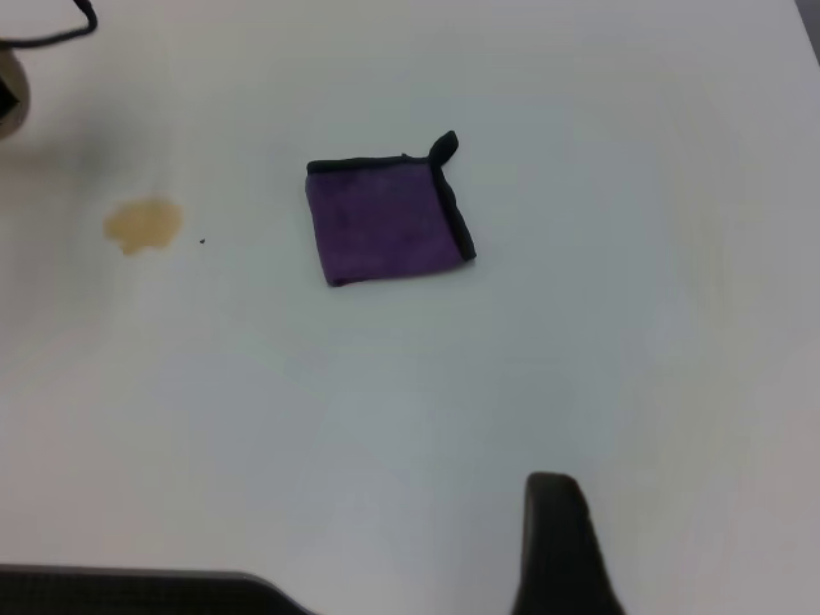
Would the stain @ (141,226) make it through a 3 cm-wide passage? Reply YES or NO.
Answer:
NO
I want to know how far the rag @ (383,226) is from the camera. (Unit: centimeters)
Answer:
Roughly 58.9 cm from the viewpoint.
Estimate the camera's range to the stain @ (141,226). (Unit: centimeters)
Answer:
Depth: 59.3 cm.
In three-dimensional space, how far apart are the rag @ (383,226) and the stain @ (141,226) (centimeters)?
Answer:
The distance is about 18.3 cm.
